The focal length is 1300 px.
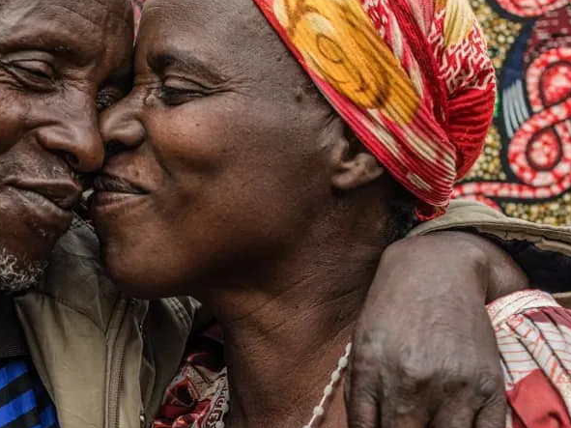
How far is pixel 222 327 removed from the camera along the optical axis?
285 cm

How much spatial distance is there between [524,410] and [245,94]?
0.82 m

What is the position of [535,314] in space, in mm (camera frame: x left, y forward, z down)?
(-466, 2486, 187)

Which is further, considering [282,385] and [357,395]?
[282,385]

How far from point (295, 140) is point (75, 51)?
477mm

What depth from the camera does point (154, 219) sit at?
265 cm

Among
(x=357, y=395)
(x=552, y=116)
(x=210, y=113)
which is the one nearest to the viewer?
(x=357, y=395)

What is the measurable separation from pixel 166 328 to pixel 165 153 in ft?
1.95

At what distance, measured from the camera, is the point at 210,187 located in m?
2.61

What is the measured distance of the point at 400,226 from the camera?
2.84 meters

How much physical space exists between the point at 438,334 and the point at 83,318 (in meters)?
0.93

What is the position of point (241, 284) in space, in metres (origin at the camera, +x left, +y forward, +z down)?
(0.09, 2.76, 0.15)

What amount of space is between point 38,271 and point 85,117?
13.1 inches

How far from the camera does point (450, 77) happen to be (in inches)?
107

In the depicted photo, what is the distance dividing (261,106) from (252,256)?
31 cm

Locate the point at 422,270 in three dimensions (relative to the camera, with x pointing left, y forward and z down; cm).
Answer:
(-25, 241, 10)

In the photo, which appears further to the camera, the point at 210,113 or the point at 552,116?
the point at 552,116

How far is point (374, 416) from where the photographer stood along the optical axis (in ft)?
7.16

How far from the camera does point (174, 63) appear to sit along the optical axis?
2.65 meters

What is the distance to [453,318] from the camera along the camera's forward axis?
227 cm

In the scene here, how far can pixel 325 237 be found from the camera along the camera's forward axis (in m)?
2.73

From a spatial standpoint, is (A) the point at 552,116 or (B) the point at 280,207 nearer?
(B) the point at 280,207

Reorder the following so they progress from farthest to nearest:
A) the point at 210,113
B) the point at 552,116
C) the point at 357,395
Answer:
the point at 552,116 → the point at 210,113 → the point at 357,395
